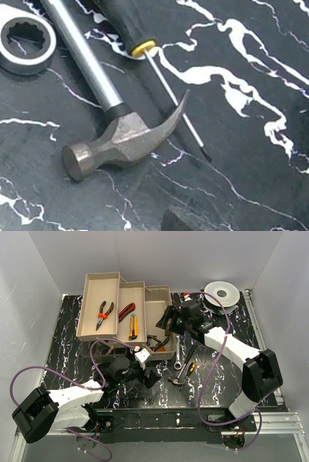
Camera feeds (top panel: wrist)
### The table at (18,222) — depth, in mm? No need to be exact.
233 millimeters

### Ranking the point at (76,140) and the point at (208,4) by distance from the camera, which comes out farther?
the point at (208,4)

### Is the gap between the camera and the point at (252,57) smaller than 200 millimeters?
no

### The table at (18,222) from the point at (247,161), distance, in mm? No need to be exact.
140 millimeters

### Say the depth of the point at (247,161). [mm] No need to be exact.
302 millimeters

